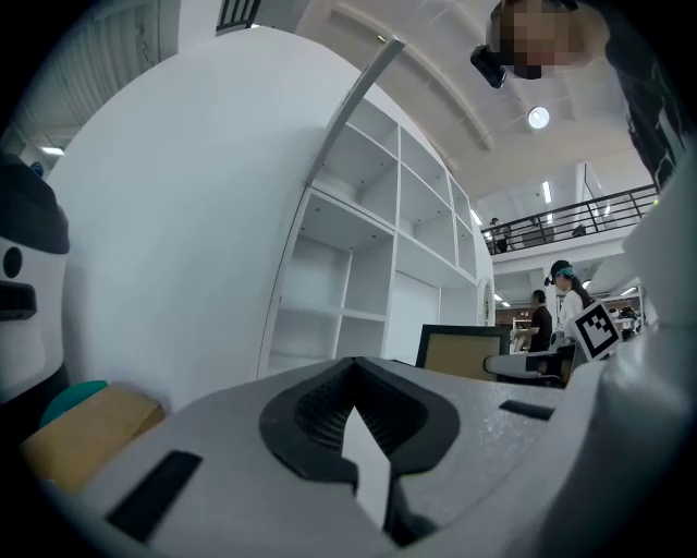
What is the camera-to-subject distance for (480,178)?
2.704 meters

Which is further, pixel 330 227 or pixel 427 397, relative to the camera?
pixel 330 227

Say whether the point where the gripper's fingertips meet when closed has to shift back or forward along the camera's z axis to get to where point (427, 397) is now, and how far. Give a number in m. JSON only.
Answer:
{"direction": "back", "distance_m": 0.052}

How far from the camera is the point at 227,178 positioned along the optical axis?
430 millimetres

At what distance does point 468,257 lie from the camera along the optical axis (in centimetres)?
86.3

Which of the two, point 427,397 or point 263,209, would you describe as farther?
point 263,209

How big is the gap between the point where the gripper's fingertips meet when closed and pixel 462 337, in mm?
223

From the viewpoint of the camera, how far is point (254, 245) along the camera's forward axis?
0.465 metres

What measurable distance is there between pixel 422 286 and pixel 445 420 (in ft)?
3.088

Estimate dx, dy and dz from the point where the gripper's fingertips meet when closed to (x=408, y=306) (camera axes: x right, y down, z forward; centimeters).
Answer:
(29.9, 9.5, 70.9)

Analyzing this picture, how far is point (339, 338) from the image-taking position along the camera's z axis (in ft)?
1.846

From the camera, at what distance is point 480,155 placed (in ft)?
7.323

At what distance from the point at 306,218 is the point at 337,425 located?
1.504 feet

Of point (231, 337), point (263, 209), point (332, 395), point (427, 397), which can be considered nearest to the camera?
point (427, 397)

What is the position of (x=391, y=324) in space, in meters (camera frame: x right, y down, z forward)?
(0.194, 0.215, 0.740)

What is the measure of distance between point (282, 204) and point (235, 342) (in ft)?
1.543

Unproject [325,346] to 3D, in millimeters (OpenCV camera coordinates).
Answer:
(-89, 244, 563)

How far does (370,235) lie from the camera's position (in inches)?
19.06

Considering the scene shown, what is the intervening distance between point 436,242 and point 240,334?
2.990 feet

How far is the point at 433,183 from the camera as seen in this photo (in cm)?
85.5

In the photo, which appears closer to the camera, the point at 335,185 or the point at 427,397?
the point at 427,397

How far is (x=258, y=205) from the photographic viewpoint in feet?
1.580

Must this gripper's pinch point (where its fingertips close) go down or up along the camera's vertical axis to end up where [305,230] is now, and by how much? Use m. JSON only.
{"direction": "up", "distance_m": 0.207}

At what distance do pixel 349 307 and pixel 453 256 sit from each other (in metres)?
0.535

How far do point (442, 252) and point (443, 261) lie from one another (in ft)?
0.556

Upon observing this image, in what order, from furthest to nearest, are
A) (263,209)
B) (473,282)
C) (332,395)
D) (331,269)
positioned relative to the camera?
(473,282)
(331,269)
(263,209)
(332,395)

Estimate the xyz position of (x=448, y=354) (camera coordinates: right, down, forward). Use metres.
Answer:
(0.165, 0.129, 0.238)
